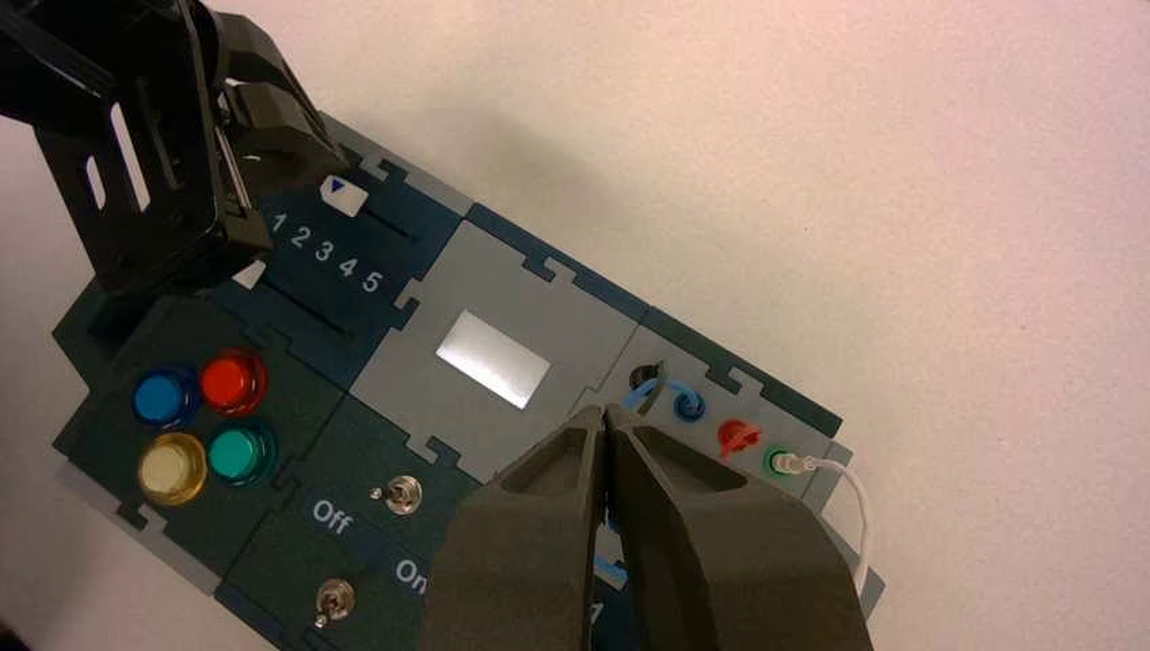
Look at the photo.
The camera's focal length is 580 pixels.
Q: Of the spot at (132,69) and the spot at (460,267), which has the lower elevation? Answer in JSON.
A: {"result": "spot at (460,267)"}
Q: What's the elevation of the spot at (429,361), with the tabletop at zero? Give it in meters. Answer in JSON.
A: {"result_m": 0.086}
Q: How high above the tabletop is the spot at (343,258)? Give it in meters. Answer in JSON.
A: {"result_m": 0.087}
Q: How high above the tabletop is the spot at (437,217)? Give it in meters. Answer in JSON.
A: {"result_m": 0.087}
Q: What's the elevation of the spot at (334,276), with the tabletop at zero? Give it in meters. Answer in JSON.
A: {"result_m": 0.087}
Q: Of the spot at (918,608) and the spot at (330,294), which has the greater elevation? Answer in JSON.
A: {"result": "spot at (330,294)"}
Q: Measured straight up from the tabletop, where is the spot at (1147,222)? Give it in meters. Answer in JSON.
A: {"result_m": 0.000}
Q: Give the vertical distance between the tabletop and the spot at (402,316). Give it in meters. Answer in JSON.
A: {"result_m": 0.086}
